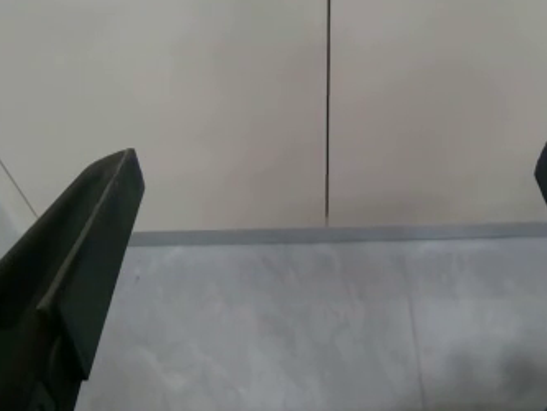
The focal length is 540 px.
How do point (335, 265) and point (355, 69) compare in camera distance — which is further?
point (335, 265)

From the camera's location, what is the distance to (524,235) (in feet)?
2.690

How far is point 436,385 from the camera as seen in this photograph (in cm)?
69.1

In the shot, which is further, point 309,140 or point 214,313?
point 214,313

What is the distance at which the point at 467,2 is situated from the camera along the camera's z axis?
46.9 centimetres

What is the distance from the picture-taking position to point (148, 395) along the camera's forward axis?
697mm

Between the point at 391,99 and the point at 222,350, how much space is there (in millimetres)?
398

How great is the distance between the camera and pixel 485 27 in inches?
19.25

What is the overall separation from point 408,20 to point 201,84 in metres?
0.211

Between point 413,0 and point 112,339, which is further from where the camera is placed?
point 112,339

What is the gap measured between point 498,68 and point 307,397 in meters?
0.454

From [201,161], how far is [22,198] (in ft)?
0.752

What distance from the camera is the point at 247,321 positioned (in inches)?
29.61

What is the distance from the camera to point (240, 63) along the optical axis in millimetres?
521

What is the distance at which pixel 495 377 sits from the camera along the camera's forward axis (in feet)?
2.274

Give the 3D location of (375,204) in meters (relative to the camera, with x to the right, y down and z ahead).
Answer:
(0.134, -0.001, 0.697)

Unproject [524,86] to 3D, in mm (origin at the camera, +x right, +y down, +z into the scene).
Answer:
(263, -125, 543)

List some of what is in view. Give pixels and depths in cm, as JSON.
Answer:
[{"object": "cabinet doors", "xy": [321, 50], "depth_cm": 50.9}]
